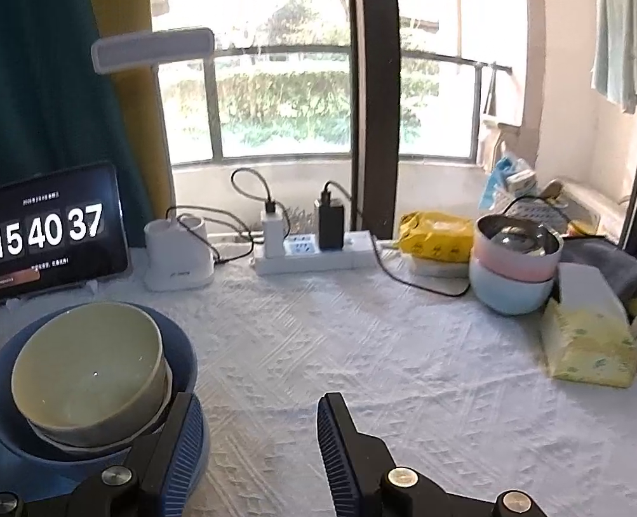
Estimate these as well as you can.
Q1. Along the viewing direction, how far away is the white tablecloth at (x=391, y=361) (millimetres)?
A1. Maybe 398 millimetres.

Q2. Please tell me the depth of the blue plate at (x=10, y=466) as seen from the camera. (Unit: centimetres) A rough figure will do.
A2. 21 centimetres.

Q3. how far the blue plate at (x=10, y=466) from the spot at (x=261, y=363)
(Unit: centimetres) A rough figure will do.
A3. About 27 centimetres apart.

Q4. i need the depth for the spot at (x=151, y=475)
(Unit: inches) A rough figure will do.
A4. That's 3 inches.

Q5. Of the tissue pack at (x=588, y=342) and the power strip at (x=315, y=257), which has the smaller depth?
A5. The tissue pack is closest.

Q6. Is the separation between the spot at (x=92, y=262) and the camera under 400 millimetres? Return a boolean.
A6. false

